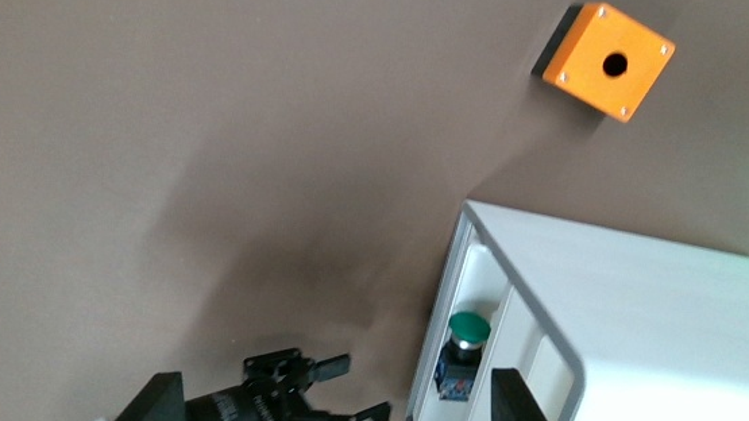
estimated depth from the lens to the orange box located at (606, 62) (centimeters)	43.5
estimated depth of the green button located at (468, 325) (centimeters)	45.7
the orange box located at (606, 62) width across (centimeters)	8.5
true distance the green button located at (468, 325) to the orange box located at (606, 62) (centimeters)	25.3
